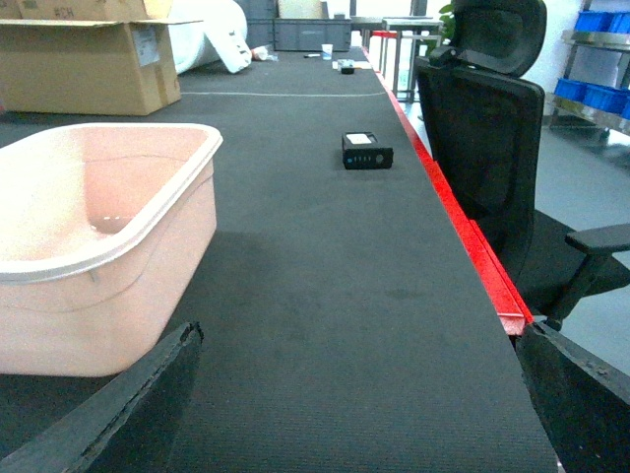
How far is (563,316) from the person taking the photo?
111.0 cm

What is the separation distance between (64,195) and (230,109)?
31.78 inches

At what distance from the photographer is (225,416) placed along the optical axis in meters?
0.326

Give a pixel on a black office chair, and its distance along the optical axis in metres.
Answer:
[492, 109], 0.845 metres

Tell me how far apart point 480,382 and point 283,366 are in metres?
0.179

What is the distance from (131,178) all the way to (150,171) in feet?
0.096

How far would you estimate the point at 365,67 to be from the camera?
202.3 cm

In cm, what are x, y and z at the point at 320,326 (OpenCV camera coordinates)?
(-0.1, 8.5, 41.0)

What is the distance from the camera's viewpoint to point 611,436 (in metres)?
0.071

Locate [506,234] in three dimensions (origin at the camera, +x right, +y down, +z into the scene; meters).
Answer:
(0.438, -0.027, 0.932)

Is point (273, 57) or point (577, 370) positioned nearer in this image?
point (577, 370)

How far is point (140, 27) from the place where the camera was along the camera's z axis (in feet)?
3.594

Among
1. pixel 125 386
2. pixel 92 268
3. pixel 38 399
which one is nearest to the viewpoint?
pixel 125 386

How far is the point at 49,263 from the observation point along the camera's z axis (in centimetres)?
24.5

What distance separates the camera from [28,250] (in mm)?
458

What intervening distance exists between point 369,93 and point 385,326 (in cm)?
125.1

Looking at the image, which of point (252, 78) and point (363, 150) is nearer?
point (363, 150)

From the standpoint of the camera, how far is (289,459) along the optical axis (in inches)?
11.78
